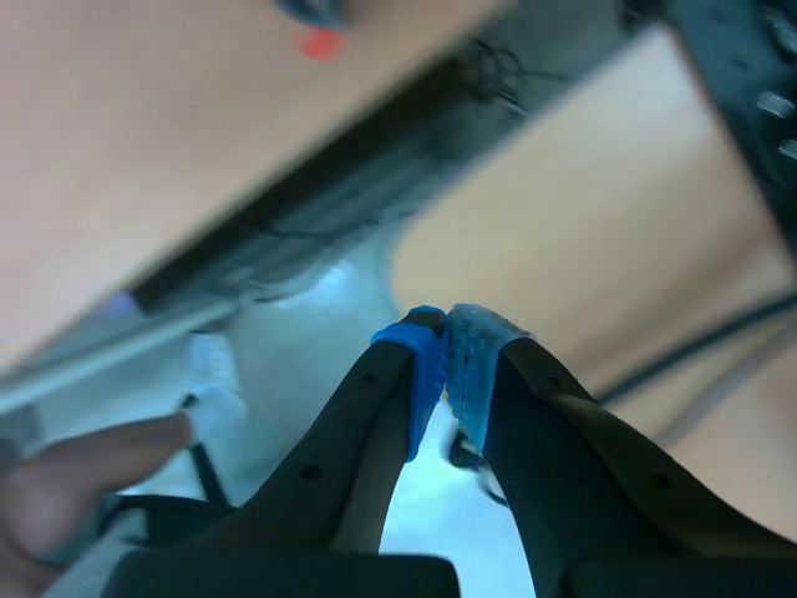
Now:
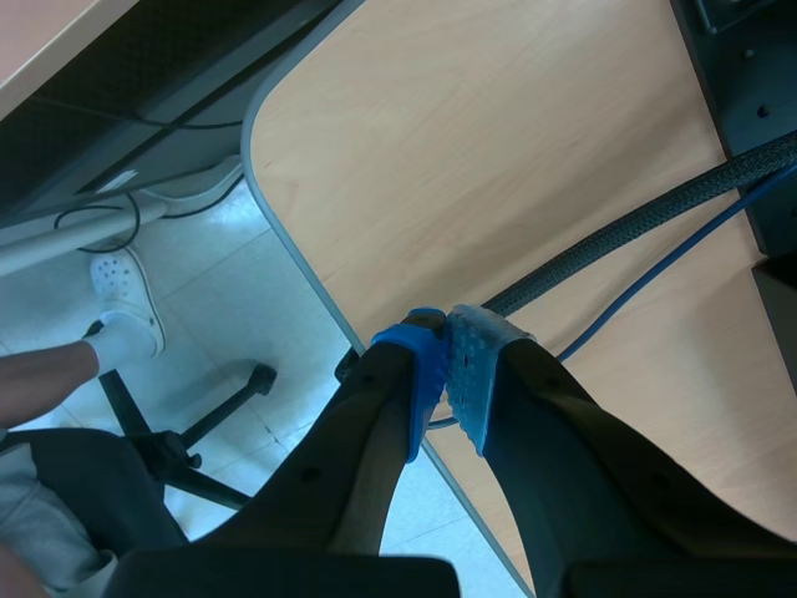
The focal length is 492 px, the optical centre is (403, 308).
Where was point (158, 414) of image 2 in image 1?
[239, 482]
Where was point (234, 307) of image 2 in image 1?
[315, 383]
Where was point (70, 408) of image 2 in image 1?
[158, 476]
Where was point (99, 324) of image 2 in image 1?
[192, 397]
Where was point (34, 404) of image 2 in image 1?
[142, 471]
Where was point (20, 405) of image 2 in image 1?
[132, 472]
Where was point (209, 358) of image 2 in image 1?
[289, 431]
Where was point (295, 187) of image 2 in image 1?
[422, 298]
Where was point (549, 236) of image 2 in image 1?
[641, 338]
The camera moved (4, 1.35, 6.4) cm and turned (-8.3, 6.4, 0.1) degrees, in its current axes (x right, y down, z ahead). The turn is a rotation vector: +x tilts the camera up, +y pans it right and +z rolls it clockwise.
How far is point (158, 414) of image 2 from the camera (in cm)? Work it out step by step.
In image 1: (239, 482)
Lens distortion: small
Corrected for the turn = (239, 482) rotated by (8.3, -6.4, -0.1) degrees = (184, 411)
Parallax in x = 184 - 158 = 26 px
Pixels from centre = 184 - 403 = -219 px
Depth = (focal length · move right - pixels from centre · move ahead) / parallax = (492 · 4 - (-219) · 6.4) / 26 = (1968 - (-1401.6)) / 26 = 3369.6 / 26 = 129.6 cm
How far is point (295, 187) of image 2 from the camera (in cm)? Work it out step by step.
In image 1: (422, 298)
Lens distortion: small
Corrected for the turn = (422, 298) rotated by (8.3, -6.4, -0.1) degrees = (367, 226)
Parallax in x = 367 - 295 = 72 px
Pixels from centre = 367 - 403 = -36 px
Depth = (focal length · move right - pixels from centre · move ahead) / parallax = (492 · 4 - (-36) · 6.4) / 72 = (1968 - (-230.4)) / 72 = 2198.4 / 72 = 30.5 cm
